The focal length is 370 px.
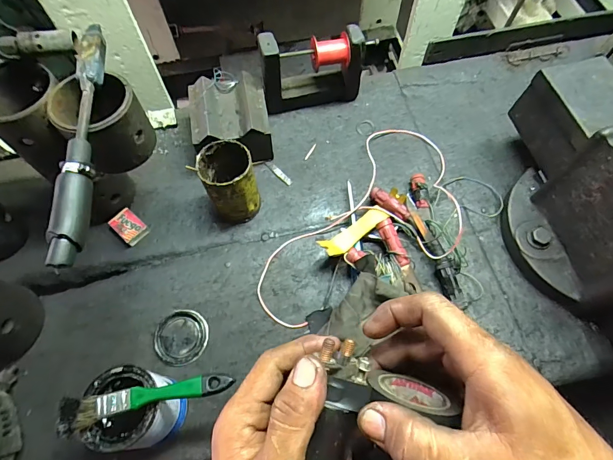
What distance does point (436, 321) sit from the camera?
207 millimetres

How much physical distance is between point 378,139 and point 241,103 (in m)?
0.248

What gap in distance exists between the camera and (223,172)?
0.569m

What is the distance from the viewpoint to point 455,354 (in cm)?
19.7

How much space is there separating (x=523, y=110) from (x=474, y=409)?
1.800 ft

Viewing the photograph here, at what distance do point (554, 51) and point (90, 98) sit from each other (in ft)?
2.770

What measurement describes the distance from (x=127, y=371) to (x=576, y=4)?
143.5cm

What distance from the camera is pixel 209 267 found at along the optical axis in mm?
566

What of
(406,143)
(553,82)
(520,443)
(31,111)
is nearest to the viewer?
(520,443)

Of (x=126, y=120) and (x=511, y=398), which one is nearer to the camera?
(x=511, y=398)

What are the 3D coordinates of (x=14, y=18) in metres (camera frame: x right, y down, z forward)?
(-1.219, -0.882, 1.551)

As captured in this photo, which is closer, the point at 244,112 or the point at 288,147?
the point at 244,112

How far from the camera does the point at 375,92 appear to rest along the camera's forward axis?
2.323ft

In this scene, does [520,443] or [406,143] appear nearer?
[520,443]

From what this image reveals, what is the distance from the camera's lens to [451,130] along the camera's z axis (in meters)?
0.682

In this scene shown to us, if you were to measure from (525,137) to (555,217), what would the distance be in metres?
0.143

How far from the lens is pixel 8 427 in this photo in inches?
17.52

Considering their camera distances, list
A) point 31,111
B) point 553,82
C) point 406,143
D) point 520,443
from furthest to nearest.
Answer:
point 406,143
point 553,82
point 31,111
point 520,443

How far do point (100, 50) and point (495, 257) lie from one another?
58.7cm

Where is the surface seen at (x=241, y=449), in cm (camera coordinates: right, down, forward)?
(-3.5, 12.0, 20.3)

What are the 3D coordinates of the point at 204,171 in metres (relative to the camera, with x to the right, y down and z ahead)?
(-0.149, -0.086, 0.544)

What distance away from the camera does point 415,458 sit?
0.172 metres

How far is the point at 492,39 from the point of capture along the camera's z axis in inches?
27.88
